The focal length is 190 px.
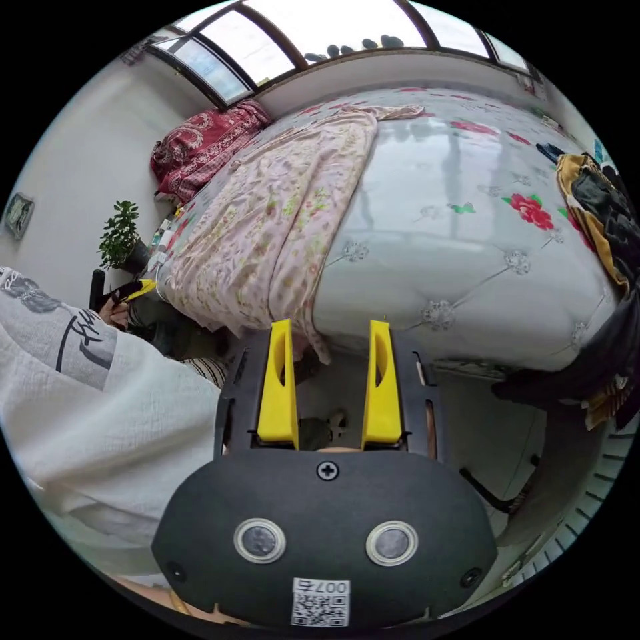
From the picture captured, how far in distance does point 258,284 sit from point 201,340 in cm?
131.9

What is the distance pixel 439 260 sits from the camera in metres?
0.16

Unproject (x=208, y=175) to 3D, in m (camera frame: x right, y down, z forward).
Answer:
(-0.811, -1.080, 0.917)

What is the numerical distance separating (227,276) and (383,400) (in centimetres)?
33.5

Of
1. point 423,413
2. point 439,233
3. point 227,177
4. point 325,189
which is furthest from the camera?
point 227,177

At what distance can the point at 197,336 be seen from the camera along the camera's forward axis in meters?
1.24

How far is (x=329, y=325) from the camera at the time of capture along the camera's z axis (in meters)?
0.23

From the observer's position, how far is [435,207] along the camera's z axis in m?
0.18

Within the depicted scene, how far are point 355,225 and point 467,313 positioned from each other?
6.81 inches

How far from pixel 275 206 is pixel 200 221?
17.02 inches

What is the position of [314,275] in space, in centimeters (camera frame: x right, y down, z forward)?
(-0.9, -6.2, 22.0)

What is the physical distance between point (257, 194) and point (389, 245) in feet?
1.27

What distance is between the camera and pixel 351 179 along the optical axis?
0.26 m

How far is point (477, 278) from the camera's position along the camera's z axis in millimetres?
139

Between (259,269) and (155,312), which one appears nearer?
(259,269)

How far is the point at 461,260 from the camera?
15.0 cm

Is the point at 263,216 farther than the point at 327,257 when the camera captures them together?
Yes

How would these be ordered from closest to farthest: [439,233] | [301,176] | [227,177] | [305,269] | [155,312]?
[439,233] → [305,269] → [301,176] → [227,177] → [155,312]

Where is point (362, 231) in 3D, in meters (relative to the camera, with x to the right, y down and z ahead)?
(0.051, -0.120, 0.215)

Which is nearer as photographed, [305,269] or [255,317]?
[305,269]

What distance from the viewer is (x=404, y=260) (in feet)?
0.58

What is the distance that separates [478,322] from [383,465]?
0.535 feet

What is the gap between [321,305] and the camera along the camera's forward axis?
0.21 meters
